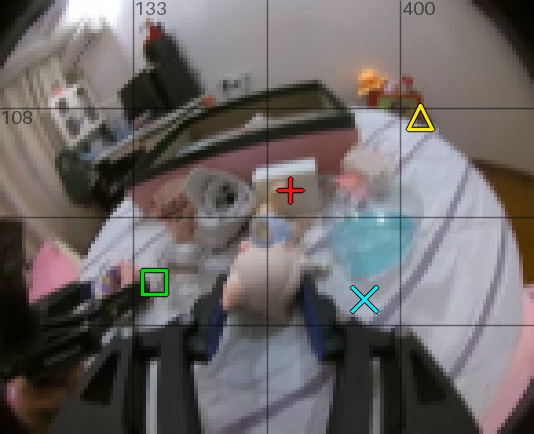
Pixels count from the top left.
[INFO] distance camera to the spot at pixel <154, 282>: 16 cm.
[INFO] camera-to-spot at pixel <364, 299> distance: 10 cm.
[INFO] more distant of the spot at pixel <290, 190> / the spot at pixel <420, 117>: The spot at pixel <420, 117>.
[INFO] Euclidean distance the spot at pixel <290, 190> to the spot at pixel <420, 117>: 124 cm.
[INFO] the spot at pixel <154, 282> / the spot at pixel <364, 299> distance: 16 cm.
